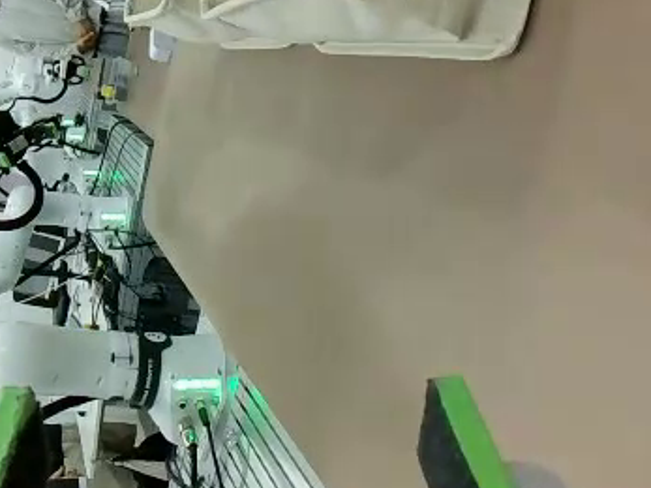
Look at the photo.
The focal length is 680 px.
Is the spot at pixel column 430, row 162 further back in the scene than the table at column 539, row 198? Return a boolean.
True
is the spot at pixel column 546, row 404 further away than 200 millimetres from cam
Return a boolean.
True
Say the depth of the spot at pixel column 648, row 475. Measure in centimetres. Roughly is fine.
25 centimetres
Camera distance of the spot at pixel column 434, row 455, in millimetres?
128 millimetres
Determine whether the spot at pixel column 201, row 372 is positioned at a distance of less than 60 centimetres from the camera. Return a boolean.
False
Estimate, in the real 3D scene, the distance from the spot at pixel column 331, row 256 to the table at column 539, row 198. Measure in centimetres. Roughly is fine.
23 centimetres
